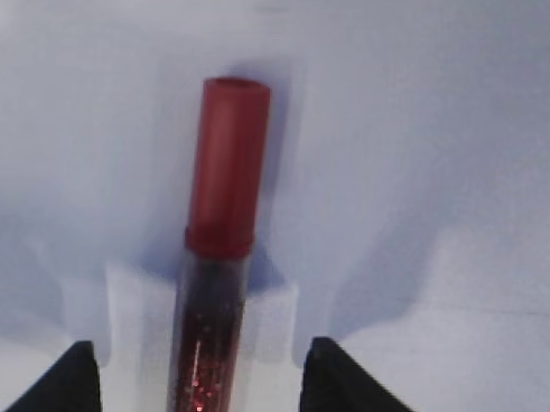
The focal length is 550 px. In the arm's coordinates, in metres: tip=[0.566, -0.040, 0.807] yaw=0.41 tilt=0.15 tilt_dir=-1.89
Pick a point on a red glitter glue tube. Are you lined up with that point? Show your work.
Red glitter glue tube: pixel (236, 103)
Where the gripper would land: (197, 354)
Offset right in the image ≈ 0.006 m
Offset up in the image ≈ 0.055 m
Image right, in the arm's axes = (cos(yaw), sin(yaw)) = (cos(0.41), sin(0.41)) = (0.917, 0.399)
Image up, in the arm's axes = (-sin(yaw), cos(yaw)) = (-0.399, 0.917)
Move = offset right × image right + offset up × image up = 0.006 × (0.917, 0.399) + 0.055 × (-0.399, 0.917) = (-0.016, 0.053) m
Goal = tip + move = (0.566, -0.040) + (-0.016, 0.053) = (0.550, 0.013) m
Length of the move = √((-0.016)² + 0.053²) = 0.055 m
Lined up (within 0.02 m)? 0.055 ≥ 0.02, so no
